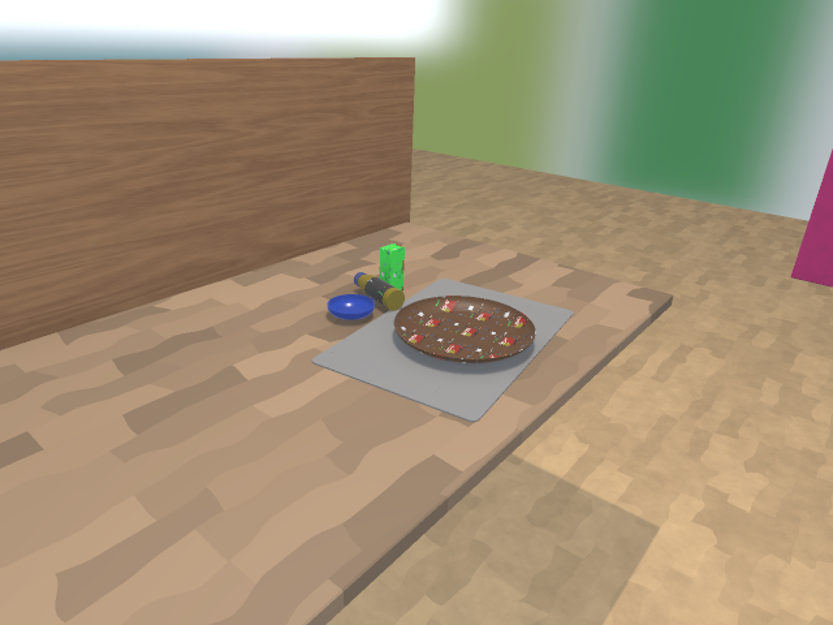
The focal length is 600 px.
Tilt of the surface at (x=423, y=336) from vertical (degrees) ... 90 deg
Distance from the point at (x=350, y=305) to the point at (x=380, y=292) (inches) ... 2.6 in
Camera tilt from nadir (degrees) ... 65 deg
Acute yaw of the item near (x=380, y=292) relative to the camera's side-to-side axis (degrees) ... 53 deg
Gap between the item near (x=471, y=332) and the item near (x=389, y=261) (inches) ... 3.9 in
